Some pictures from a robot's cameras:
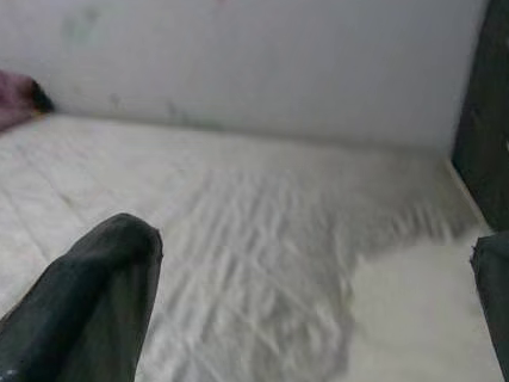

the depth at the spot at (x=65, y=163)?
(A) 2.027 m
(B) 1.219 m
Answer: B
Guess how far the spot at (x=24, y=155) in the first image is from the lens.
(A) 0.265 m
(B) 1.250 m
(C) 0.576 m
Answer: B
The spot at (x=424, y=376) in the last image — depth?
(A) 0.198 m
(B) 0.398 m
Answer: B
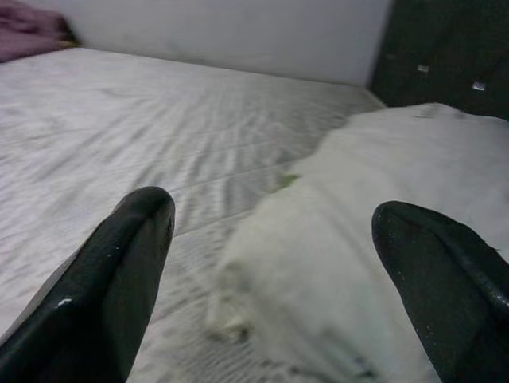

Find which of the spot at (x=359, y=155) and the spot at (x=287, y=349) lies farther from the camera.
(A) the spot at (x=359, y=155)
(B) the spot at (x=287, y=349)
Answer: A
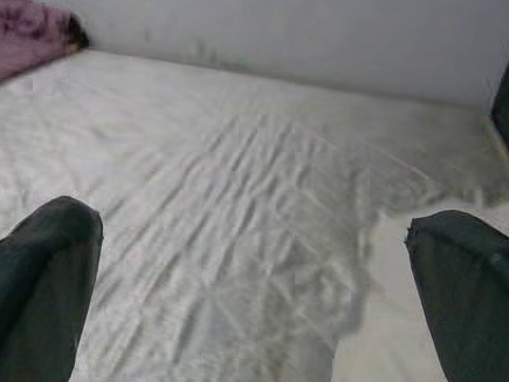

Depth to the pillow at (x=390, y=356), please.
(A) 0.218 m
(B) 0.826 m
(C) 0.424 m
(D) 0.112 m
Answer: C
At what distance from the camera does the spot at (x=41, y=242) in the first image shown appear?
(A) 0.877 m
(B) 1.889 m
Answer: A
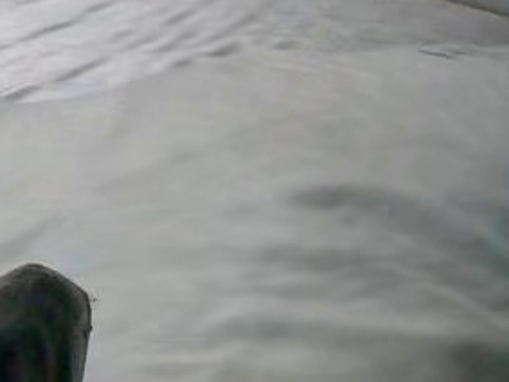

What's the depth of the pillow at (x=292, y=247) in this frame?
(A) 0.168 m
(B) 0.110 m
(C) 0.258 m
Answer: C
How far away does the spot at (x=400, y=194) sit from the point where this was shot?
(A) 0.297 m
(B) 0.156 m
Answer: A
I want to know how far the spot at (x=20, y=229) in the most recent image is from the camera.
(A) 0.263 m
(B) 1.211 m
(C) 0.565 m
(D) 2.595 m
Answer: A
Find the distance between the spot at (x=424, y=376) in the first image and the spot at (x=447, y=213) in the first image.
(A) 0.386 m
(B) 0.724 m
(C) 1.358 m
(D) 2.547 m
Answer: B
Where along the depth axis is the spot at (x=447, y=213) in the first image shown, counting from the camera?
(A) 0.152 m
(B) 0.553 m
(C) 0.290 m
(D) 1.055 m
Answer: D
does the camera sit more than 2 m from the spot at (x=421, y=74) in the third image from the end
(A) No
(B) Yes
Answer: A
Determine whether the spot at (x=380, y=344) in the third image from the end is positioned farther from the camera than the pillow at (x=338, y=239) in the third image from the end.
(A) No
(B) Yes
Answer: A
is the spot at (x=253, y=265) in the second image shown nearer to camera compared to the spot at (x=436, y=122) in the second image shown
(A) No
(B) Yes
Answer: B
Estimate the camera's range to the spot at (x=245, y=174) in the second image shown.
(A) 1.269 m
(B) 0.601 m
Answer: B
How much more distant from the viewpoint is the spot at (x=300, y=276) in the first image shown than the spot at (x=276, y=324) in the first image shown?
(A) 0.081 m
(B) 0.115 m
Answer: B
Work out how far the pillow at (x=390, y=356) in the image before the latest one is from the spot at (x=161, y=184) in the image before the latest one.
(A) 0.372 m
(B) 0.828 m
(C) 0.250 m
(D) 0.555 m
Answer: D
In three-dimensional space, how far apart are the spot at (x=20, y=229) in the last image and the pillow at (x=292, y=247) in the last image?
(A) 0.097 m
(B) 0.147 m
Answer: A
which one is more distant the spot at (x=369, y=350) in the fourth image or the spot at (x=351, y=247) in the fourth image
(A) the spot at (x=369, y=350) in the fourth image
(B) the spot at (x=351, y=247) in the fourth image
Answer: B
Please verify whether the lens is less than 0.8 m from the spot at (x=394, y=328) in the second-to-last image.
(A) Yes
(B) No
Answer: A
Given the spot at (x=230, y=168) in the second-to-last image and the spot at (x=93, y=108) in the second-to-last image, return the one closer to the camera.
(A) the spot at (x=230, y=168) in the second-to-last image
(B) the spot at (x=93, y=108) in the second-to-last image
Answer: A
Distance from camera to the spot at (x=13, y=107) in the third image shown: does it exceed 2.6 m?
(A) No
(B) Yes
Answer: A
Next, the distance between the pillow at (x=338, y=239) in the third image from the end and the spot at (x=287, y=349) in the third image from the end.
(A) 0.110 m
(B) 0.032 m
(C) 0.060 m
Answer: A
